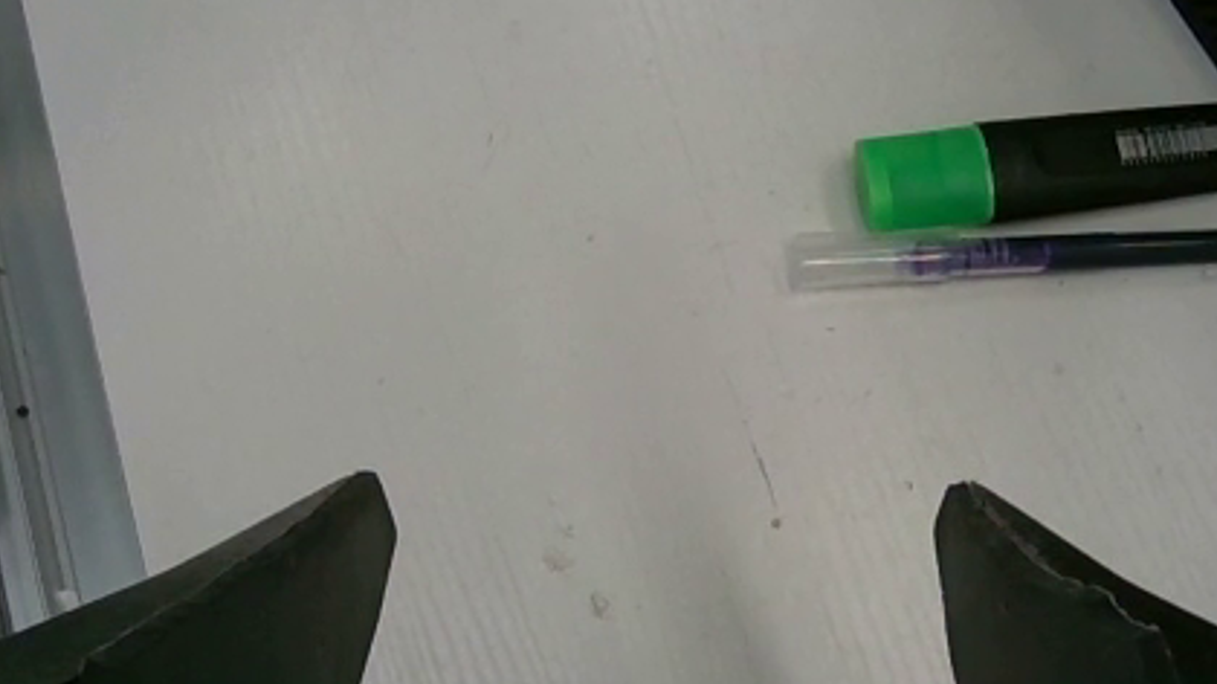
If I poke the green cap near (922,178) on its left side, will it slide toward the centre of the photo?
No
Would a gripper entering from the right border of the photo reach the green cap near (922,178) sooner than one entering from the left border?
Yes
